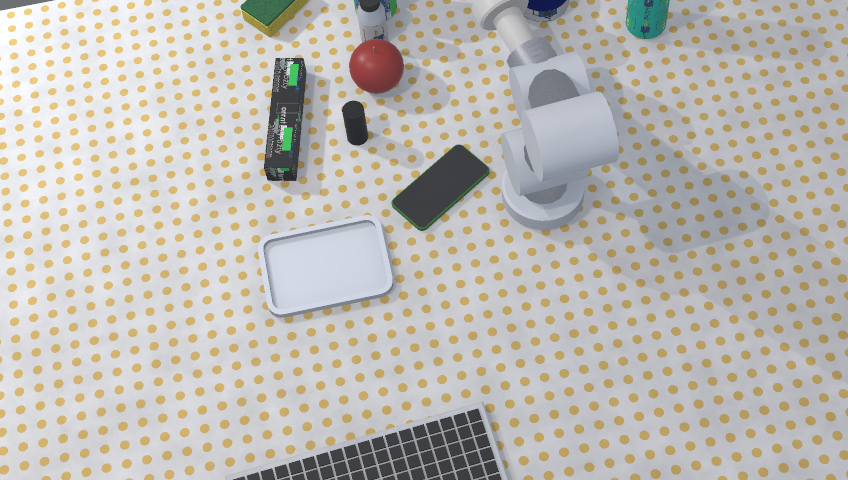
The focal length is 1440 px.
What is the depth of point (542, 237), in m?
2.065
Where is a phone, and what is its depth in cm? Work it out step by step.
Location: (440, 187)
Edge pixels: (405, 218), (475, 156)
Span in pixels = sqrt((475 - 405)^2 + (218 - 156)^2) = 94 px
Physical span: about 14.2 cm
Depth = focal length * physical span / span in pixels = 1440 * 14.2 / 94 = 217.5 cm
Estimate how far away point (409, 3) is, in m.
2.275
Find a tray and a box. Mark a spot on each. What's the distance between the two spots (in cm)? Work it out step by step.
Tray: pixel (325, 266), depth: about 205.8 cm
Box: pixel (285, 119), depth: about 213.8 cm
Gap in the image plane: about 22.6 cm
Depth gap = 213.8 - 205.8 = 8.0 cm
Straight-line distance = sqrt(gap in the image plane^2 + depth gap^2) = sqrt(22.6^2 + 8.0^2) = 24.0 cm
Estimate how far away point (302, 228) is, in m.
2.080
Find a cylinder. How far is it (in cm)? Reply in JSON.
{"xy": [355, 123], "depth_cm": 210.2}
